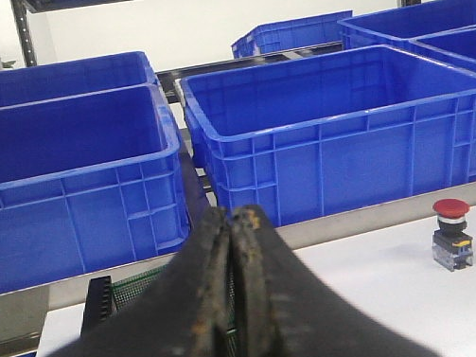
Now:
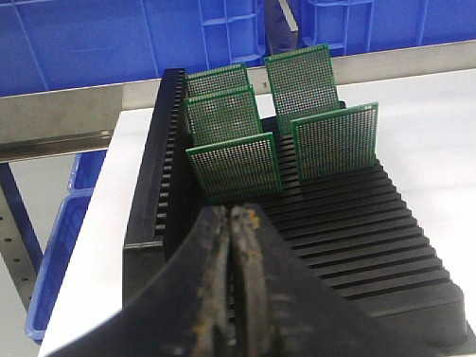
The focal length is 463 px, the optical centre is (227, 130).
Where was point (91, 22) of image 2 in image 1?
[17, 229]
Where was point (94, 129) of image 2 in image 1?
[19, 333]
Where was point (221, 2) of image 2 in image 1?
[143, 198]
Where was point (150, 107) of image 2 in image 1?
[79, 303]
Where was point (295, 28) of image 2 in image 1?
[215, 205]
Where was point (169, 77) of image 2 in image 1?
[96, 285]
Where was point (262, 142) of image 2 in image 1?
out of view
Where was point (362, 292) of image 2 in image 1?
out of view
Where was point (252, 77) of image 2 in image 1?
hidden
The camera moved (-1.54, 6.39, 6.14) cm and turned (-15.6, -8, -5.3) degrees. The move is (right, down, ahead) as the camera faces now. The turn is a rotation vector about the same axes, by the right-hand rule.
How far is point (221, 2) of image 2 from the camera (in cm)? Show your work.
Match in image 1: (143, 198)
Lens distortion: small
With the camera's turn undone = (143, 198) rotated by (15.6, 8, 5.3) degrees = (209, 66)
Disparity in y = 66 - 2 = 64 px
Pixels from centre = 66 - 130 = -64 px
Depth = (focal length * move down - pixels from centre * move ahead) / disparity = (463 * 6.39 - (-64) * 6.14) / 64 = (2958.57 - (-392.96)) / 64 = 3351.53 / 64 = 52.4 cm
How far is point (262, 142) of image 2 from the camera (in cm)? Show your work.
Match in image 1: out of view, so can't triangulate
Estimated depth: about 31.5 cm
